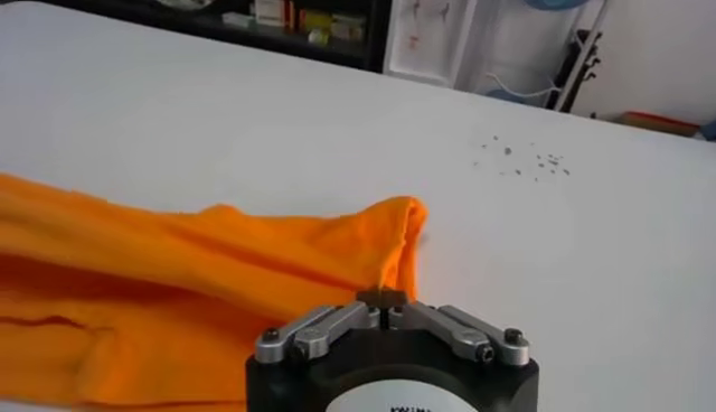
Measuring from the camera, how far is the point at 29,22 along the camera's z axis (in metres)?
0.592

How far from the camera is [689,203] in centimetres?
40.9

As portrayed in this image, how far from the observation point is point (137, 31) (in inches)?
24.21

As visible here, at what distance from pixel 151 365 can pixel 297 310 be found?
0.308 ft

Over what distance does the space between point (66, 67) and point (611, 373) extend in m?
0.692

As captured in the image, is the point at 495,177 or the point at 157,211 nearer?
the point at 157,211

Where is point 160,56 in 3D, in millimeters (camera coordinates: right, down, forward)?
(-305, -228, 549)

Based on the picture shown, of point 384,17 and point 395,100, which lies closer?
point 395,100

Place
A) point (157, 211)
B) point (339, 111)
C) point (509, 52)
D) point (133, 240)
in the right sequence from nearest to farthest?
1. point (133, 240)
2. point (157, 211)
3. point (339, 111)
4. point (509, 52)

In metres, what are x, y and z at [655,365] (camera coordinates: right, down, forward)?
(0.206, 0.111, 0.256)

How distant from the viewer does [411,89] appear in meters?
0.558

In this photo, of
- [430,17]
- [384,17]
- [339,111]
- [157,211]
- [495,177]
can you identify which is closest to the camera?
[157,211]

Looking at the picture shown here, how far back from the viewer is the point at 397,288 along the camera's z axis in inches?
11.10

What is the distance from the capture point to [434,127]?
1.558 feet

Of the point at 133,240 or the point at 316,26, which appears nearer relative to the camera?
the point at 133,240

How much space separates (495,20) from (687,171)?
137.1 centimetres

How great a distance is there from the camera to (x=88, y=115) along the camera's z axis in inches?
16.26

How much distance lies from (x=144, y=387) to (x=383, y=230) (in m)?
0.185

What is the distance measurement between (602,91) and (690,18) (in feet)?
1.226

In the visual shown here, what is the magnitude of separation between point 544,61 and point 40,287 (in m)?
1.929

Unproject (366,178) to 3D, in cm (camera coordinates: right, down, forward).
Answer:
(0.4, -3.0, 38.0)

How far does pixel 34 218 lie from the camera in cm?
26.3

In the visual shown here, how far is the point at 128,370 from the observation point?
0.219 m
